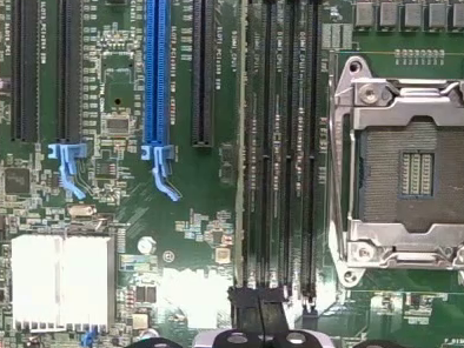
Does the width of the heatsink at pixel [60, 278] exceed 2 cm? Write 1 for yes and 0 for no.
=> 1
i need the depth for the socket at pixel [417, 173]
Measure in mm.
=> 205
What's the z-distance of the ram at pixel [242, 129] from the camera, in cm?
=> 20.6
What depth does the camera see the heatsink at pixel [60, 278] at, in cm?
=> 20.5
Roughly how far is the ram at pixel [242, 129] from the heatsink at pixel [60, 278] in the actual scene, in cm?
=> 10.4
